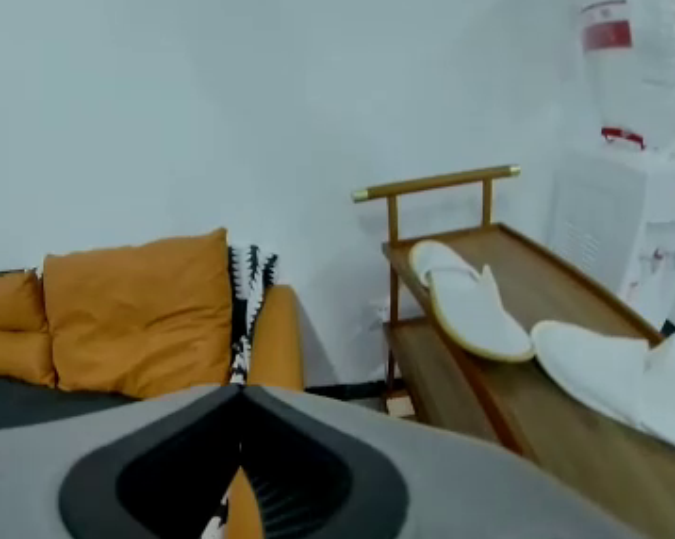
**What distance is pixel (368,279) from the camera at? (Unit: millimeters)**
approximately 791 mm

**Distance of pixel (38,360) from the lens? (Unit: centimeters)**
approximately 47.6 cm

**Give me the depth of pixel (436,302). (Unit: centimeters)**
approximately 41.5 cm

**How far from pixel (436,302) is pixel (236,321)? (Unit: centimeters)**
approximately 43.5 cm

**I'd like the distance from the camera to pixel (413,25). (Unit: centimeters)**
approximately 52.2 cm

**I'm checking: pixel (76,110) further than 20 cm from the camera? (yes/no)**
yes

